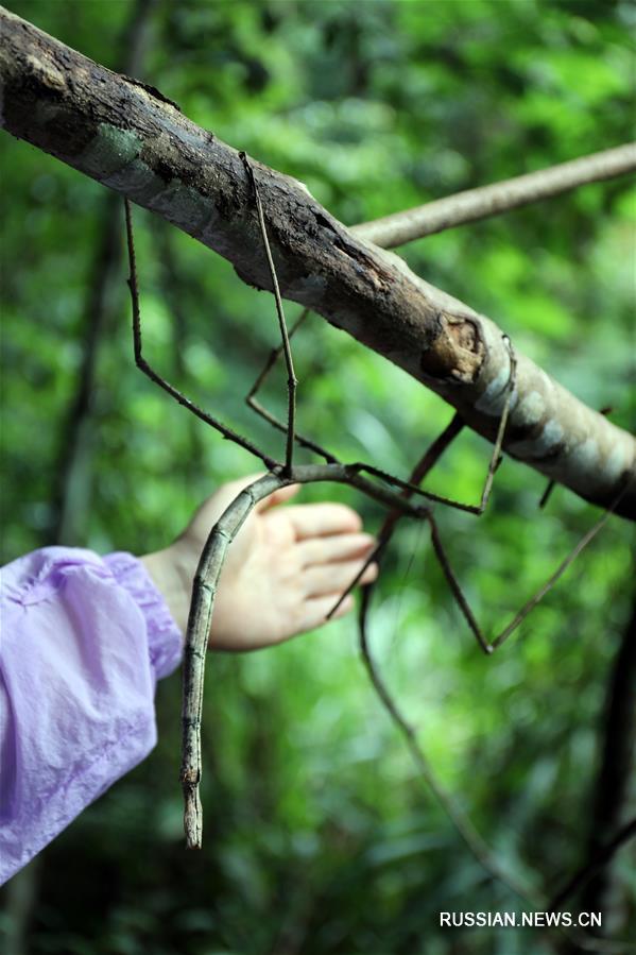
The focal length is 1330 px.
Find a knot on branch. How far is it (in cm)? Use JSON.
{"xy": [454, 350], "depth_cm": 67.9}
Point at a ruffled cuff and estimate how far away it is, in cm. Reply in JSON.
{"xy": [151, 612], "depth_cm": 75.7}
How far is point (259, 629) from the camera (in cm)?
86.7
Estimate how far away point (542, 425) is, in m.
0.73
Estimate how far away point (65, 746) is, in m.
0.69
